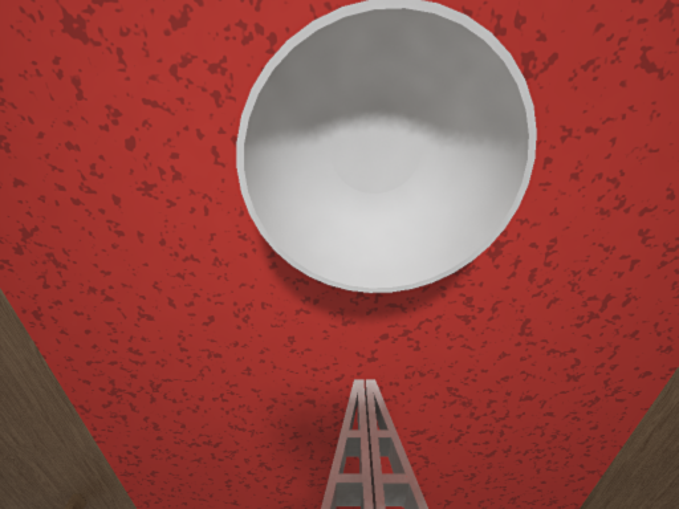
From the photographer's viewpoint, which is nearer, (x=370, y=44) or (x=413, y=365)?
(x=370, y=44)

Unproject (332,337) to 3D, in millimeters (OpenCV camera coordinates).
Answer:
(-5, 62, 272)

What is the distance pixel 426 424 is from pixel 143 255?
0.272 metres

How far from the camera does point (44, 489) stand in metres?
1.795

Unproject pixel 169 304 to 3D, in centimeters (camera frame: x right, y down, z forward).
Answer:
(-12.0, 3.5, 25.6)

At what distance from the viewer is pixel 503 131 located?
163mm

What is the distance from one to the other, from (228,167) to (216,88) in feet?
0.135

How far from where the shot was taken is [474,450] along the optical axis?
0.348m

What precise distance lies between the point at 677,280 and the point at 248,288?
28.8 cm

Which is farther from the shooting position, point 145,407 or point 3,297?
point 3,297

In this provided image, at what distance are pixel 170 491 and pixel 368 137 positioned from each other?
1.394 ft

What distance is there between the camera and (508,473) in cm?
37.0

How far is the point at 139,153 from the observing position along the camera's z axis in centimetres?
20.0

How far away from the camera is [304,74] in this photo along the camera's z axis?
159mm

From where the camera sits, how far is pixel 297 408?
31.7 centimetres

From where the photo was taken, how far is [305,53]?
0.480 ft

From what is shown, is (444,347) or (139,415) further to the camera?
(139,415)

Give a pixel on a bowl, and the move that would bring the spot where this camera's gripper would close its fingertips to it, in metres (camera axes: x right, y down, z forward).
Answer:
(386, 145), offset (0.016, -0.108, 0.055)
